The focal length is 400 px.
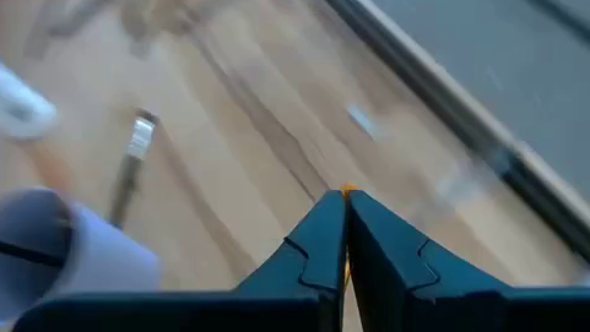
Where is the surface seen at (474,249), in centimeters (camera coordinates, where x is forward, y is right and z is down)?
(33.1, 15.1, 7.0)

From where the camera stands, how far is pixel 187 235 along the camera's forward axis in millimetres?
361

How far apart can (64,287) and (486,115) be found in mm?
354

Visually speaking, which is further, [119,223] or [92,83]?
[92,83]

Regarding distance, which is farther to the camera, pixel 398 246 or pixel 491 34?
pixel 491 34

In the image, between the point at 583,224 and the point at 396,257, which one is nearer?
the point at 396,257

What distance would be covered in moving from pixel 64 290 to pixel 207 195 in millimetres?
160

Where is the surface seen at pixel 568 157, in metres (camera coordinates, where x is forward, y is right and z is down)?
(1.216, 0.872, -0.027)

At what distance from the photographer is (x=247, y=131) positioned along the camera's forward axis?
0.394 meters

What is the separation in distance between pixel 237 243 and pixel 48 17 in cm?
36.9

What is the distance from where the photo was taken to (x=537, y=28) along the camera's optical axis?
140.4 centimetres

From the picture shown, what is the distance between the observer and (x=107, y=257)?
269 millimetres

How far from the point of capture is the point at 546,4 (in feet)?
4.735

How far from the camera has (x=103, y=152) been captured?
40.0cm

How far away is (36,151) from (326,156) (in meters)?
0.291

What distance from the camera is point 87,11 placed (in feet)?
1.564

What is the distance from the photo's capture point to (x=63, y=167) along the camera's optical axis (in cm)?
39.8
